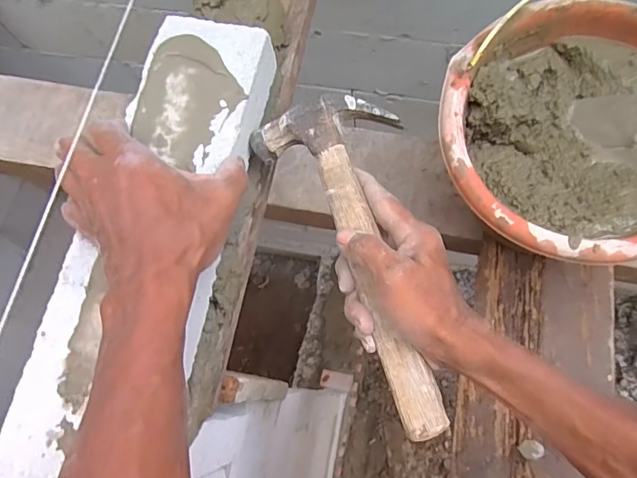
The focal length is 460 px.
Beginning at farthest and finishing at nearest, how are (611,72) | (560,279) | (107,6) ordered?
(107,6) > (560,279) > (611,72)

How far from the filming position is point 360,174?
1.293 ft

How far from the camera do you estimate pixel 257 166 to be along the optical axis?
1.512 feet

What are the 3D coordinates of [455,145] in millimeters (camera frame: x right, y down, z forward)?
(133, -90, 434)

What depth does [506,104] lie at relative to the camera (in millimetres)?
468

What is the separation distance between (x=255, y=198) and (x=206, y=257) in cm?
15.6

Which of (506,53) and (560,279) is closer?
(506,53)

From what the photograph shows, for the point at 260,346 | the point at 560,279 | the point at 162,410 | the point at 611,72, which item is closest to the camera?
the point at 162,410

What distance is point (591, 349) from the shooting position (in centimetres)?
52.5

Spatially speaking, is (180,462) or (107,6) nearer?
(180,462)

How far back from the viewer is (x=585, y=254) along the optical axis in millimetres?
388

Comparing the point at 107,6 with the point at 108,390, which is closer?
the point at 108,390

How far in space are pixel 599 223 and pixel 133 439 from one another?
0.421 metres

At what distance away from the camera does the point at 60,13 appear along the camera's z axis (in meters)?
1.114

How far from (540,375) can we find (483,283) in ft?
0.909

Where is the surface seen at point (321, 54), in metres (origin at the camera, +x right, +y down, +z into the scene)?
(0.008, -0.414, 1.035)

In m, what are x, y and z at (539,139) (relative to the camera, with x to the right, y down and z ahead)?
(0.245, -0.111, 0.489)

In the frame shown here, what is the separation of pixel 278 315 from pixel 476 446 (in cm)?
211.0

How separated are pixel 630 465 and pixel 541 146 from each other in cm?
32.4

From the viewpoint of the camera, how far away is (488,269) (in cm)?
57.6

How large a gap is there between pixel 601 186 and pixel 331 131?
28.2cm

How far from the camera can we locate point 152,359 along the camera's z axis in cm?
25.8

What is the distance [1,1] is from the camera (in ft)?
3.718
